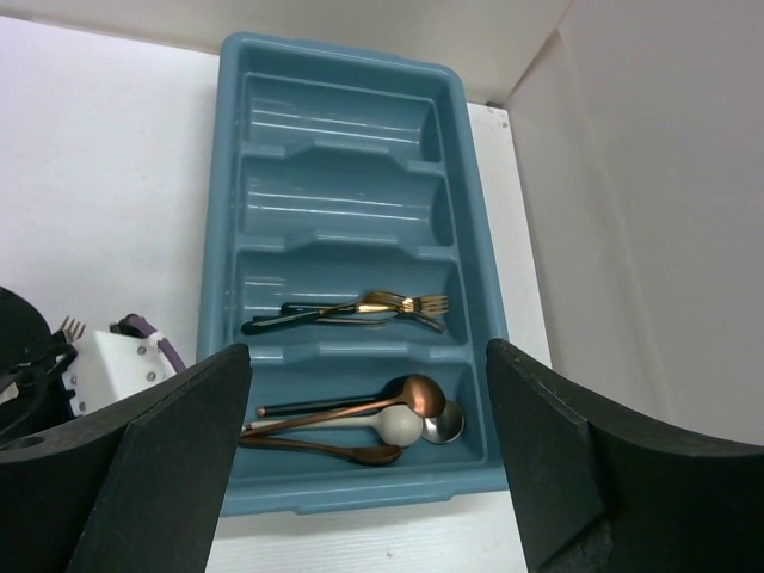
How far is the fingertip position from the brown utensil seen at [377, 454]?
about 33.7 centimeters

Give me the fingertip distance to the tray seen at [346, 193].
about 44.9 centimeters

